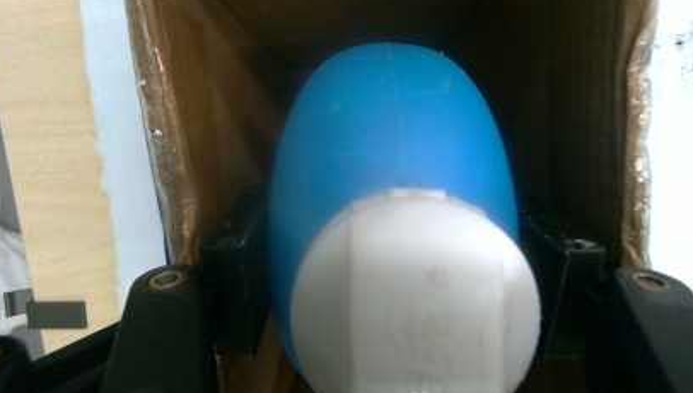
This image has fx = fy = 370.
(1) Determine whether the blue plastic bottle @ (386,137) is positioned farther from the camera than pixel (519,91).
Solution: no
(2) Distance from the blue plastic bottle @ (386,137) to the white cap @ (410,289)?
Solution: Just about 0.028 m.
(3) Pixel (130,77) is how far from pixel (142,233)?
Solution: Looks like 0.104 m.
(4) Relative to the camera, is the white cap @ (410,289) nearer than pixel (142,233)?
Solution: yes
(5) Compare pixel (192,178) with pixel (130,77): which one is closer to the camera?
Solution: Pixel (192,178) is nearer.
(6) how far pixel (192,178) from pixel (43,72)
Solution: It's about 0.261 m.
(7) Depth of pixel (110,238) from the viewer?
Solution: 0.263 m.
